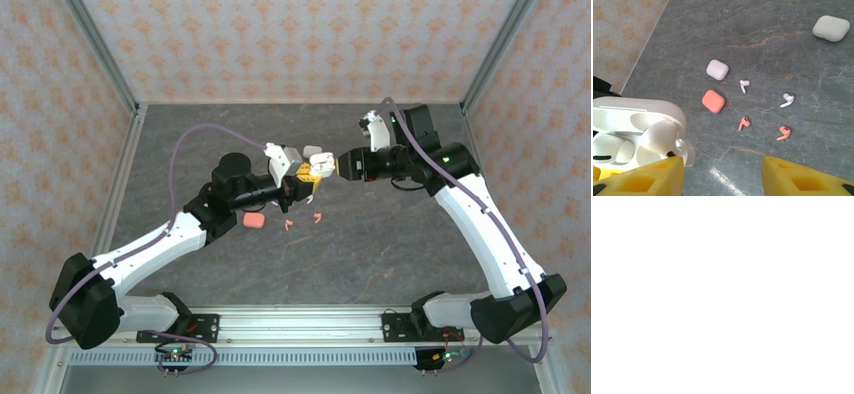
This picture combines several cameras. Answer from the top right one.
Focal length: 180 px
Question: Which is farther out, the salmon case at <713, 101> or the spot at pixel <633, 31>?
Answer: the spot at pixel <633, 31>

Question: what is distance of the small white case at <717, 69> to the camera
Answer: approx. 46.0 cm

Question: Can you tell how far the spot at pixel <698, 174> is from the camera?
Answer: approx. 43.6 cm

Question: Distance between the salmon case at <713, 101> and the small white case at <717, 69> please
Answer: approx. 8.3 cm

